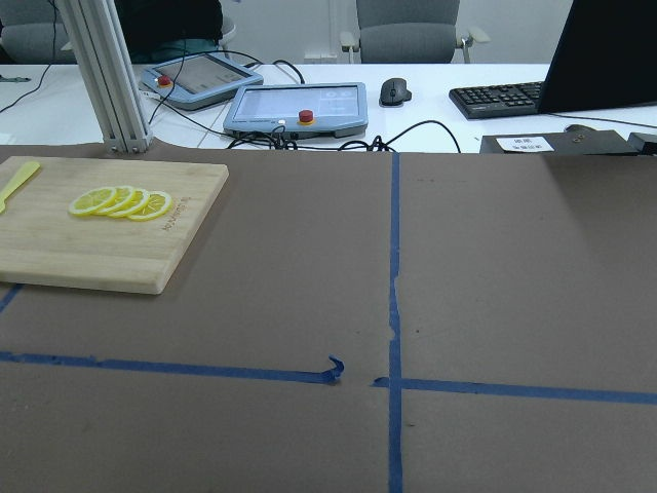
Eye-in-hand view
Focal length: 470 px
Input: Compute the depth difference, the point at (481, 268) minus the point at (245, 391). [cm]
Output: 10.8 centimetres
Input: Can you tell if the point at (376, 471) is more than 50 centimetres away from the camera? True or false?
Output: false
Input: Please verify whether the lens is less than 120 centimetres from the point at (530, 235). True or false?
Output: true
